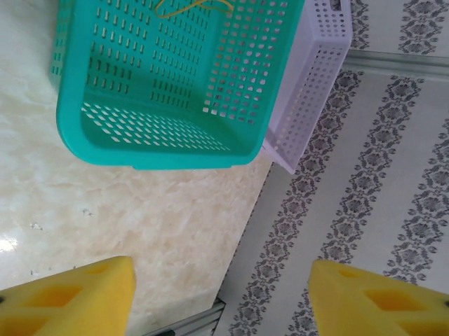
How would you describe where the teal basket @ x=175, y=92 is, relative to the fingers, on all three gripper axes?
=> left 6.0cm, then up 0.6cm, then forward 29.5cm
